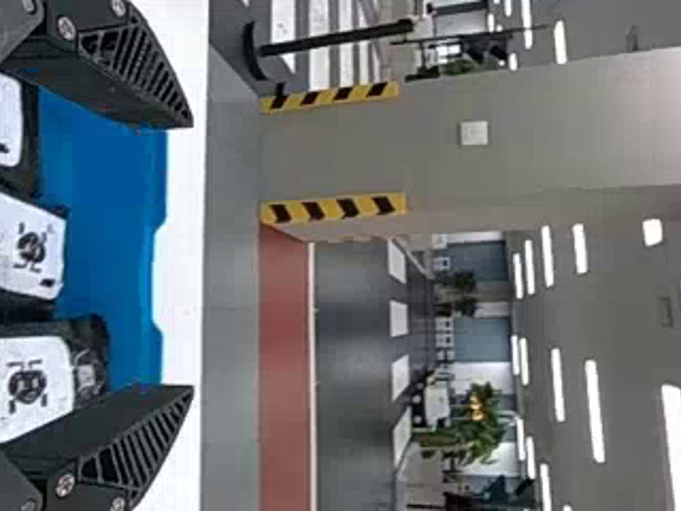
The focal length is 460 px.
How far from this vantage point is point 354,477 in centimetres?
401.5

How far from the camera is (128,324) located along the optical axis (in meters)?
0.355

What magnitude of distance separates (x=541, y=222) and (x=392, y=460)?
162.81 inches

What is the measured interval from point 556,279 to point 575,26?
2.990 metres

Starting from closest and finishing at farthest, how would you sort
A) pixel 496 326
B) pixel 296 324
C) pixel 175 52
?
pixel 175 52 → pixel 296 324 → pixel 496 326

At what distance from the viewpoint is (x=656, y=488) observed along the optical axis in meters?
3.523

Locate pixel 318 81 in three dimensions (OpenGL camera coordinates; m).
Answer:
(-0.173, 1.372, -3.646)

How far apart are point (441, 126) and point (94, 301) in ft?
7.128

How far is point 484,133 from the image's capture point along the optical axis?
2236 millimetres

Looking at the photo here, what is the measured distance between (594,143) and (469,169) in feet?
1.905

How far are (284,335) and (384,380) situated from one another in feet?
9.691

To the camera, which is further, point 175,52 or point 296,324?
point 296,324

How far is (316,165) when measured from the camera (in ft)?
8.042

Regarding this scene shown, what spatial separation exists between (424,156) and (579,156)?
72.4 centimetres

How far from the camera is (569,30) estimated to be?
5.104m

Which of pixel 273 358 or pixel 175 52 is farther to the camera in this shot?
pixel 273 358

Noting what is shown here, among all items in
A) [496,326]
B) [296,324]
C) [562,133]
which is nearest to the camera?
[562,133]

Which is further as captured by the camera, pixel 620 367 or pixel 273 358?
pixel 620 367

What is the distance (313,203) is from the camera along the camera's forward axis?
7.961 ft

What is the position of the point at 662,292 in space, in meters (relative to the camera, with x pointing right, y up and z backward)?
(2.414, -0.279, -3.335)

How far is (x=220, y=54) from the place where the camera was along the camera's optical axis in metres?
2.204

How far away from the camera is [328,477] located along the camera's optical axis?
133.71 inches

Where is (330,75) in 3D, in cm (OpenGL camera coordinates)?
(-8.0, 157.2, -402.4)
